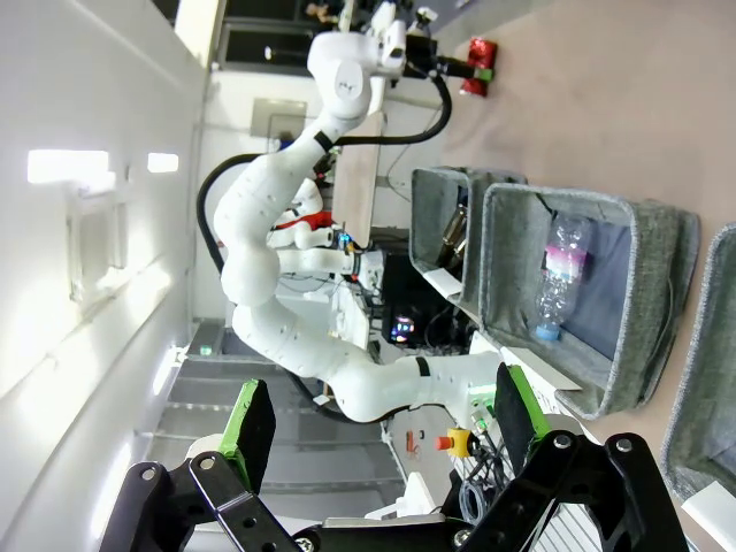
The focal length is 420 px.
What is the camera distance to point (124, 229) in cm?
298.9

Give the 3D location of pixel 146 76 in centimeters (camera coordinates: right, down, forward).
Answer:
(-200.6, -187.8, 306.7)

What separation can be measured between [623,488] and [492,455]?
0.951 metres

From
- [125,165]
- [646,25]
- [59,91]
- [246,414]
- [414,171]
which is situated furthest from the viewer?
[125,165]

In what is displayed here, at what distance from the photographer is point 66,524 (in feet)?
5.923

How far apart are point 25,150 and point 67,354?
1280 mm

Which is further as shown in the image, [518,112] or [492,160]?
[492,160]

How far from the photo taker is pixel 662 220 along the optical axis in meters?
0.310

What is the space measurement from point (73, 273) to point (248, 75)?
361.8 cm

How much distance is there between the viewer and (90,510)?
2146 millimetres

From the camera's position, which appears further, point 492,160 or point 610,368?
point 492,160

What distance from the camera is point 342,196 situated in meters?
2.398

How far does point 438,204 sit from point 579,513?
2.245 feet

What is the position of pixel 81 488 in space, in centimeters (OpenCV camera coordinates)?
(-194.6, 137.9, 209.5)

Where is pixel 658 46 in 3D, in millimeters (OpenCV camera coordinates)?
(336, -276, 341)

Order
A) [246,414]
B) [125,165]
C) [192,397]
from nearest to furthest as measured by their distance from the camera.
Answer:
[246,414] → [125,165] → [192,397]

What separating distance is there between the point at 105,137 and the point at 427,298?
256.5 cm

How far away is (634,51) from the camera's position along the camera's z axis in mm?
382

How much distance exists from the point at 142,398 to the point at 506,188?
12.650 feet

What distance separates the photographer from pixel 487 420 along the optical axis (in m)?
0.902

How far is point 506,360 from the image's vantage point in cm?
53.8

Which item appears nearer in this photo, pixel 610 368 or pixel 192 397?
pixel 610 368

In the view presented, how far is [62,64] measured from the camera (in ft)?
5.742
